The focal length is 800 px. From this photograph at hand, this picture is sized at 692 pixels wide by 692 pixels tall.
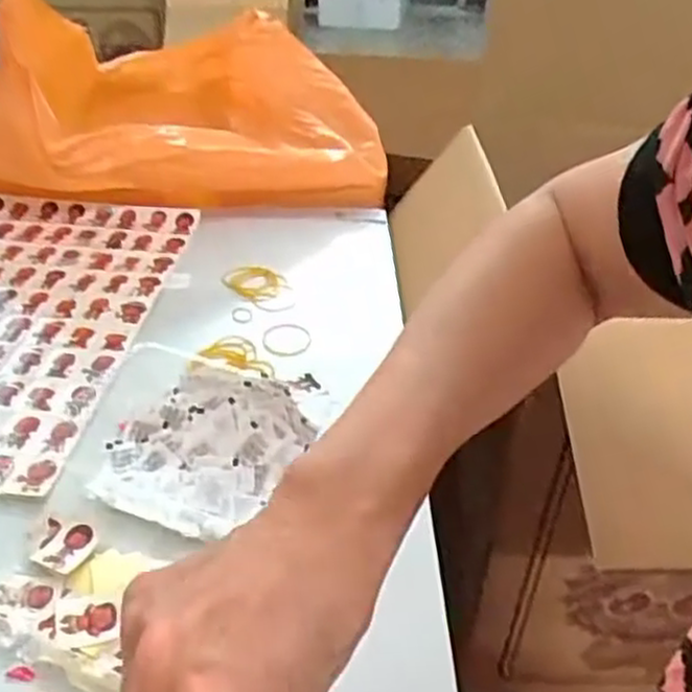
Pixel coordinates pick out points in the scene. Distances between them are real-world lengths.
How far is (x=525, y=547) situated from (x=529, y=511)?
4.3 centimetres

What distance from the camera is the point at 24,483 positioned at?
0.52 metres

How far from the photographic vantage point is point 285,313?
0.72m

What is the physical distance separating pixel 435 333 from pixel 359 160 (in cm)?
61.2

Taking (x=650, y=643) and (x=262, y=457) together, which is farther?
(x=650, y=643)

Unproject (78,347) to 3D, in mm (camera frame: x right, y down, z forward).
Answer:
(-220, 1, 649)

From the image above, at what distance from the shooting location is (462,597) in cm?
73.4

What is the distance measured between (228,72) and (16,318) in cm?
47.2

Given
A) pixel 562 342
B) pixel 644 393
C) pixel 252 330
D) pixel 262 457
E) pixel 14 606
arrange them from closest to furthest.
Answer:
pixel 562 342 < pixel 14 606 < pixel 262 457 < pixel 644 393 < pixel 252 330

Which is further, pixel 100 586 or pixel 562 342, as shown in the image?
pixel 100 586

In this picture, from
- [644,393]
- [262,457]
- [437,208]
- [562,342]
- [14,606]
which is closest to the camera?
[562,342]

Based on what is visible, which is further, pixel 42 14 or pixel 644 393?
pixel 42 14

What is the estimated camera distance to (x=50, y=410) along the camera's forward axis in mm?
585

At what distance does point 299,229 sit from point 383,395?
1.850 feet

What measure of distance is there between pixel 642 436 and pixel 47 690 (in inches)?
17.18

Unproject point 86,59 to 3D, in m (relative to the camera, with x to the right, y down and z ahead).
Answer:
(-0.277, -0.306, 0.848)

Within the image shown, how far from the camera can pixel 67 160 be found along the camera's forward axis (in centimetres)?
69.6

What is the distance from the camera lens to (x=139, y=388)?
0.56 metres

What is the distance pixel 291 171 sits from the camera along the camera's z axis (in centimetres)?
86.6

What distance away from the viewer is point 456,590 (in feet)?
2.38

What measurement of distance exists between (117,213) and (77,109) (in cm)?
27.6

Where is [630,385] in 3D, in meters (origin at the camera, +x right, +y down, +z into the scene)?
(0.210, 0.029, 0.605)

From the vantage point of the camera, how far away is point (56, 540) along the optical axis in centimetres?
47.9
